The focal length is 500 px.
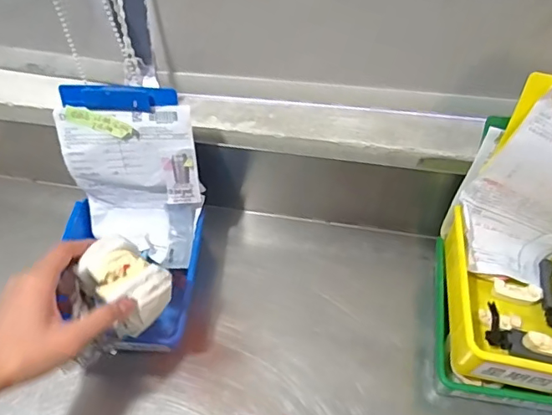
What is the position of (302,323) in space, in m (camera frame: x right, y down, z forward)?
(0.029, 0.130, 0.565)

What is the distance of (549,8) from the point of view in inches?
17.88

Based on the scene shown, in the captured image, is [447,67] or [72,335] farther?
[447,67]

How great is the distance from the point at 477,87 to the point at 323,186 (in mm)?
226

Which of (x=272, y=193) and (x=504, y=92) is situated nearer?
(x=504, y=92)

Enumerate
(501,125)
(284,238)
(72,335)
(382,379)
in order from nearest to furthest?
(72,335)
(501,125)
(382,379)
(284,238)

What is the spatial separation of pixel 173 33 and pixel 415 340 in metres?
0.437

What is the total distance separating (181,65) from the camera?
0.576 meters

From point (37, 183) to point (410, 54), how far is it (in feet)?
1.667

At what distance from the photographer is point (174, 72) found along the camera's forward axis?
578mm

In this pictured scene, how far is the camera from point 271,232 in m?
0.628

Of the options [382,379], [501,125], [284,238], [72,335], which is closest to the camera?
[72,335]

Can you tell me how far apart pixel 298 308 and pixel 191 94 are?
0.284 m

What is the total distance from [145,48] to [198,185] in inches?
6.71

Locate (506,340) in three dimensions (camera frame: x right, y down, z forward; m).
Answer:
(0.223, 0.128, 0.488)

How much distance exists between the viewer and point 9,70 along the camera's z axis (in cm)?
63.1

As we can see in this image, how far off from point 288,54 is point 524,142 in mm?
260

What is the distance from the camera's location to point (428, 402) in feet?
1.743

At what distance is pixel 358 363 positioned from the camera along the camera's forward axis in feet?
1.756

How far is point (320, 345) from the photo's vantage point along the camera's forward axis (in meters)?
0.550

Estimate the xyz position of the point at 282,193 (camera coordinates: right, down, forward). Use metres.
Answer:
(0.008, -0.018, 0.667)

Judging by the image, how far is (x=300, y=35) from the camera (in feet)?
1.757

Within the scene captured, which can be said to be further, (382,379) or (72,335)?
(382,379)
